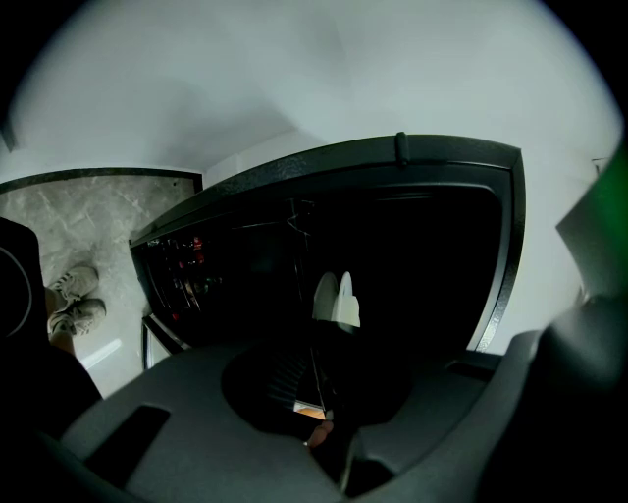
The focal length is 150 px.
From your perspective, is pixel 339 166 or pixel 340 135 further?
pixel 340 135

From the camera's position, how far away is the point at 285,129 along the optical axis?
0.48 meters

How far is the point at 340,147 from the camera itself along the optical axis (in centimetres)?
8.3

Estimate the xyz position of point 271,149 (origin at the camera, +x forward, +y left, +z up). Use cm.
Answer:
(53.6, 17.8, 41.9)

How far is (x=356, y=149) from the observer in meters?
0.08

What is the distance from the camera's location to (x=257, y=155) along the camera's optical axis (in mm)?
560

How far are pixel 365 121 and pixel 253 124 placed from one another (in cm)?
40.1

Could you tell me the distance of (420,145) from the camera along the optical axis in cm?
6.8

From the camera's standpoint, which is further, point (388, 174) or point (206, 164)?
point (206, 164)

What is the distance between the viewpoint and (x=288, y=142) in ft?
1.66

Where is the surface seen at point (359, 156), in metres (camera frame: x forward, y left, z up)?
(0.081, -0.028, 0.058)

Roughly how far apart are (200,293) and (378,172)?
2.005ft

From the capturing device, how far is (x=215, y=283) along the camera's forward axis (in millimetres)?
514

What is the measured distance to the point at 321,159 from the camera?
9.3cm

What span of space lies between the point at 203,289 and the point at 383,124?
34.37 inches

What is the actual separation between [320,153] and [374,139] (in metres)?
0.04

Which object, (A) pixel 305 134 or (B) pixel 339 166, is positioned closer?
(B) pixel 339 166

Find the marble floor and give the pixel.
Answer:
[98, 211]
